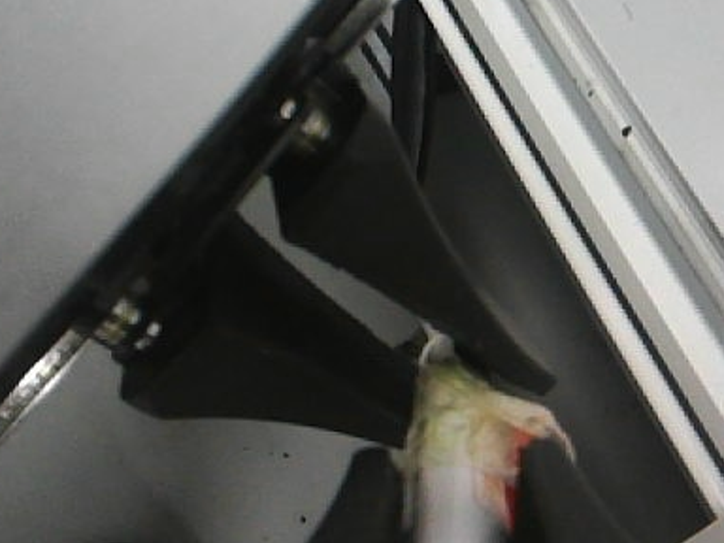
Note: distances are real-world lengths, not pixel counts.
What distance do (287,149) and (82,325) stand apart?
4.1 centimetres

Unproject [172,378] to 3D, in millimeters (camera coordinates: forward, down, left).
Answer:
(152, 17, 30)

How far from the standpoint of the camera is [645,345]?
13.96 inches

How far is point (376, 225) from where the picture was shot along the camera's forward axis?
0.499 feet

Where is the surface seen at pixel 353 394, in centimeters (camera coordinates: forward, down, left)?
(15.9, 2.1, 0.1)

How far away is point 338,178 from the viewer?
146mm

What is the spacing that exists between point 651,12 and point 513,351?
0.487ft

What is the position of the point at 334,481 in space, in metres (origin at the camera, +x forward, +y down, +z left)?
(1.111, 0.250, 0.032)

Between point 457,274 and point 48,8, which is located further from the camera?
point 457,274

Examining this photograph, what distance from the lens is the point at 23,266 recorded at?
0.217 feet

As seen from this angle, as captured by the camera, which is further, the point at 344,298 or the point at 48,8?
the point at 344,298

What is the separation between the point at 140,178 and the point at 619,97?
0.259 m

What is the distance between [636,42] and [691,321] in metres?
0.095

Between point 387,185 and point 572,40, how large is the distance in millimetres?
194

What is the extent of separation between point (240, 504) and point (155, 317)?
0.982 meters

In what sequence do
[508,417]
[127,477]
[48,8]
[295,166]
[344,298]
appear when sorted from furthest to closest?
[127,477]
[344,298]
[295,166]
[508,417]
[48,8]

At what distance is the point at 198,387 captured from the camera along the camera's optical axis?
15.4cm

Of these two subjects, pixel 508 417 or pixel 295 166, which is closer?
pixel 508 417

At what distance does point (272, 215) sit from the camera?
169 millimetres

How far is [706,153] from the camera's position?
262mm

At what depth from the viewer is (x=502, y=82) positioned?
0.384 meters

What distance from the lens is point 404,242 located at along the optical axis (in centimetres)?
15.4

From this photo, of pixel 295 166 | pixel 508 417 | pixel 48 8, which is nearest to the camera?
pixel 48 8
